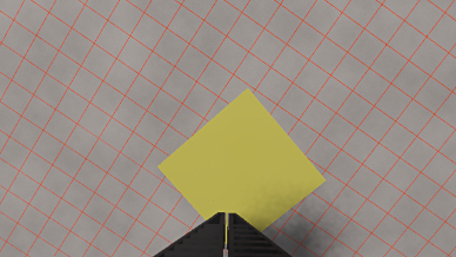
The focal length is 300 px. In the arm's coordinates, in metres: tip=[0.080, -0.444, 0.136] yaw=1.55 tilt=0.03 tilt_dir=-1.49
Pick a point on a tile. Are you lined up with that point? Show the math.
Tile: at (242, 166)
Where the gripper would land: (231, 174)
Offset right in the picture ≈ 0.009 m
Offset up in the picture ≈ 0.007 m
Picture right, in the arm's axes = (cos(yaw), sin(yaw)) = (cos(1.55), sin(1.55)) = (0.021, 1.000)
Picture up, in the arm's axes = (-sin(yaw), cos(yaw)) = (-1.000, 0.021)
Move = offset right × picture right + offset up × picture up = 0.009 × (0.021, 1.000) + 0.007 × (-1.000, 0.021) = (-0.007, 0.009) m
Target = tip + move = (0.080, -0.444) + (-0.007, 0.009) = (0.073, -0.435) m
Length of the move = √((-0.007)² + 0.009²) = 0.011 m
Lined up (within 0.02 m)? 0.011 < 0.02, so yes
